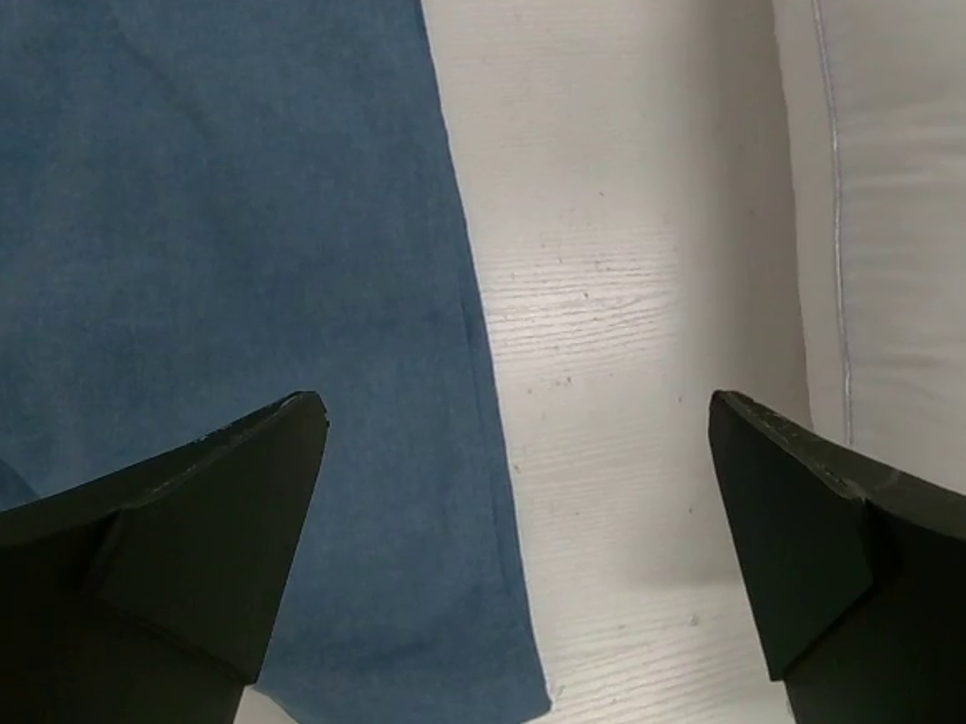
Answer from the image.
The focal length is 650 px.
<question>Does the pillow near [923, 32] appear on the right-hand side relative to the gripper? Reply YES or NO.</question>
<answer>YES.</answer>
<question>Does the TCP fall short of the pillow near [923, 32] after 10 centimetres along its heading? Reply YES or NO.</question>
<answer>YES.</answer>
